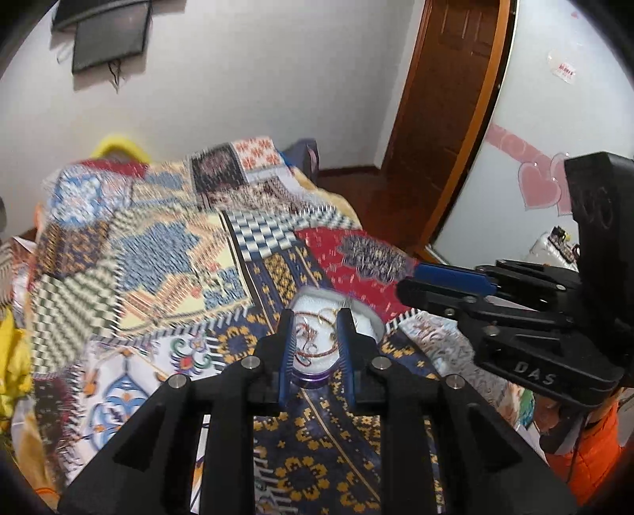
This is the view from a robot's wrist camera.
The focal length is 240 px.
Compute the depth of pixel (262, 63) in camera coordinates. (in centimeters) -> 104.0 centimeters
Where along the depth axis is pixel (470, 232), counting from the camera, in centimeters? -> 103.8 centimeters
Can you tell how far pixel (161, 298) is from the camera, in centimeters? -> 23.9 centimeters
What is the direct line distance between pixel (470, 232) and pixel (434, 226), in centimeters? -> 20.6 centimeters
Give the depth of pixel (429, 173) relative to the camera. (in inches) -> 67.6 inches
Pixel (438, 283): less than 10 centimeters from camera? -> no
